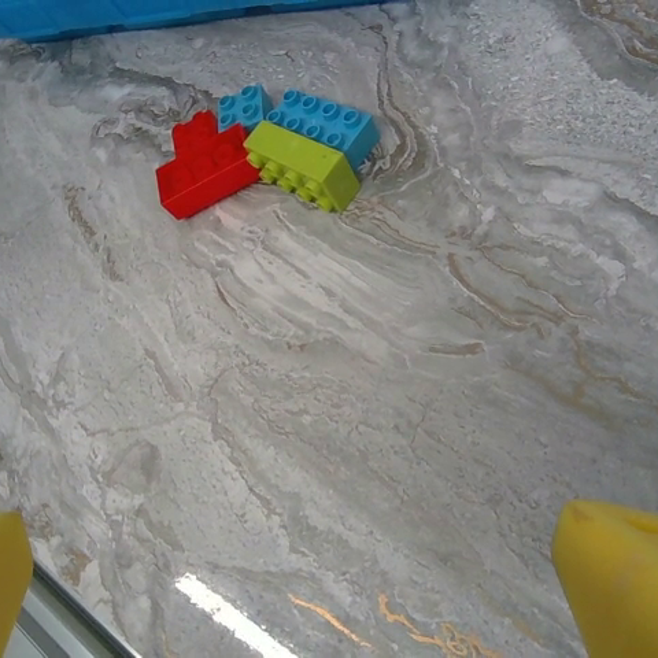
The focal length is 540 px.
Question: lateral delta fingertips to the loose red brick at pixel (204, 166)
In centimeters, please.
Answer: left 5.0 cm

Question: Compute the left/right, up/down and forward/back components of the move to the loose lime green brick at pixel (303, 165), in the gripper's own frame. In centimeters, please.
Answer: right 0.9 cm, up 3.0 cm, forward 22.4 cm

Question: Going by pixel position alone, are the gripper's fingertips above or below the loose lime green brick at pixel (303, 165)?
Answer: below

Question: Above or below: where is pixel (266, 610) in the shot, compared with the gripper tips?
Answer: below

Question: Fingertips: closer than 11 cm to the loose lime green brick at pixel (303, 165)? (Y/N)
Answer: N

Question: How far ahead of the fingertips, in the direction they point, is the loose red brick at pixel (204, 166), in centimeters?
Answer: about 27.3 cm

